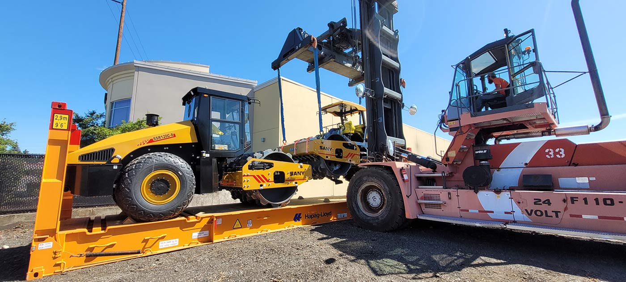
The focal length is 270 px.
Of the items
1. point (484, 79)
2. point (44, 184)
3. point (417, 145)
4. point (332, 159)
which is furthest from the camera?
point (417, 145)

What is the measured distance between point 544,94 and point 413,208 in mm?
2840

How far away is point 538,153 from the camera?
4.55 metres

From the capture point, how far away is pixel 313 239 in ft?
16.6

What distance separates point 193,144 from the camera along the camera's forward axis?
544 centimetres

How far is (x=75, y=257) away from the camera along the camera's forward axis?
12.0 ft

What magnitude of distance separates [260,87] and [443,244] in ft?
39.6

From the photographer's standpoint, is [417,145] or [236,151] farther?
[417,145]

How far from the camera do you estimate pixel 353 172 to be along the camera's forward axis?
26.8 feet

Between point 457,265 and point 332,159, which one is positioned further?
point 332,159

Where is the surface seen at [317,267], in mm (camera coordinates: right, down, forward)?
(57, 1708, 3699)

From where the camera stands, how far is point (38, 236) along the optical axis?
3354mm

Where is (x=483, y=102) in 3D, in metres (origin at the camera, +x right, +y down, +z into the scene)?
(3.21, -0.73, 5.15)

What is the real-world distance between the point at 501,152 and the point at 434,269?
270cm

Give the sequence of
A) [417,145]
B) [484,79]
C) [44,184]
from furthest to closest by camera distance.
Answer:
[417,145], [484,79], [44,184]

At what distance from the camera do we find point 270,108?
1345 cm

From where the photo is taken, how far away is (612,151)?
3.97 metres

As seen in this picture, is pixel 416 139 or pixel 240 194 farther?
pixel 416 139

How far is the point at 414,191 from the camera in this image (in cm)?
539

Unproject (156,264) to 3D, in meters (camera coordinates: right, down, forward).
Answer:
(-2.19, 1.73, 3.84)

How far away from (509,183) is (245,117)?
529 centimetres

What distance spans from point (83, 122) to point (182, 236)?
17.8 meters

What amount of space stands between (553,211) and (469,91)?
95.9 inches
